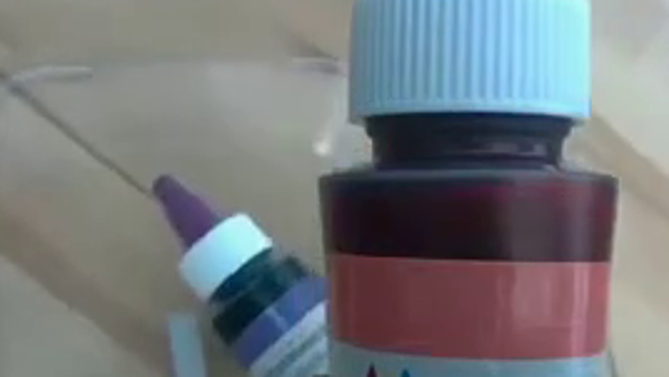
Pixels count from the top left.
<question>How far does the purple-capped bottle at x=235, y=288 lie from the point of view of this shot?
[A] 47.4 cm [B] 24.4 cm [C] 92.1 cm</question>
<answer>B</answer>
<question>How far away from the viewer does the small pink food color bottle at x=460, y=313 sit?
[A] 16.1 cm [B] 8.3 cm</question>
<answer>B</answer>
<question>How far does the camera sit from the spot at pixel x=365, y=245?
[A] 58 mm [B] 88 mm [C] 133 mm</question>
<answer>B</answer>
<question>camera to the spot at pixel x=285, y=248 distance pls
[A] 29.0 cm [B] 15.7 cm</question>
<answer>A</answer>
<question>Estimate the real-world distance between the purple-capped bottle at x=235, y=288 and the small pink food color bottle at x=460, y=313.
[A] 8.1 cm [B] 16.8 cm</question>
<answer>B</answer>
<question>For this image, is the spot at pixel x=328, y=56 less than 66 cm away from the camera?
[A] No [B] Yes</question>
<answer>B</answer>
